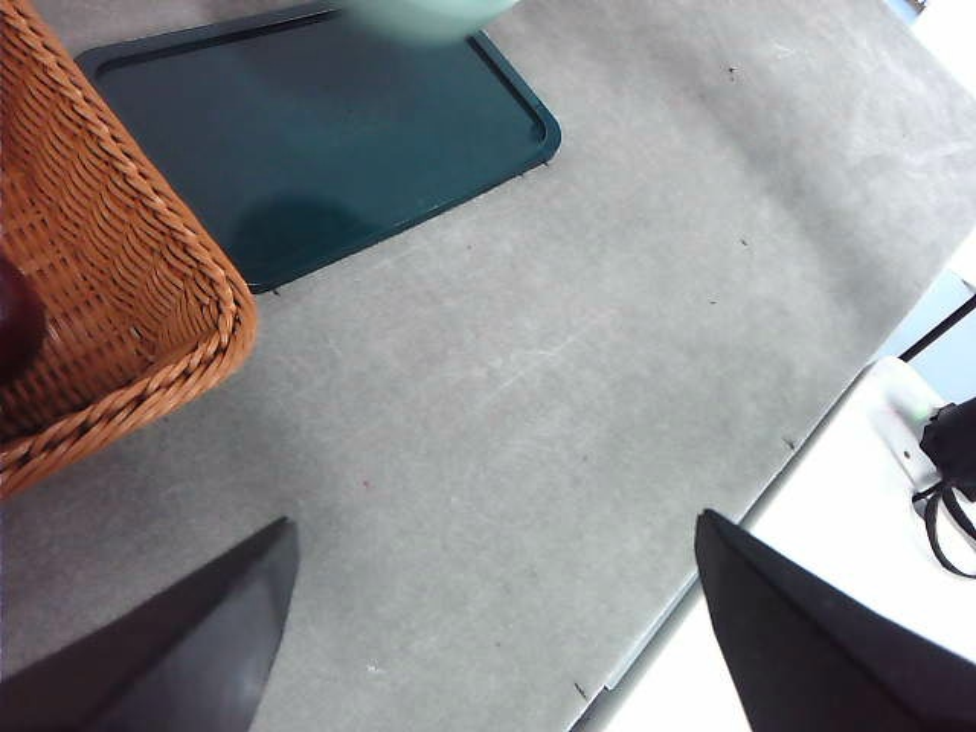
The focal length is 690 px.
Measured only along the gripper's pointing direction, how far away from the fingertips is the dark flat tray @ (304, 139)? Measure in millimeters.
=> 317 mm
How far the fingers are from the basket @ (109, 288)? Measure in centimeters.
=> 26.7 cm
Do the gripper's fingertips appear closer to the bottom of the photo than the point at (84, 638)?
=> no
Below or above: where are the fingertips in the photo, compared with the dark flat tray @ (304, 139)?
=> below
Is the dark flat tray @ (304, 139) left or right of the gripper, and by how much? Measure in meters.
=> 0.114 m to the left
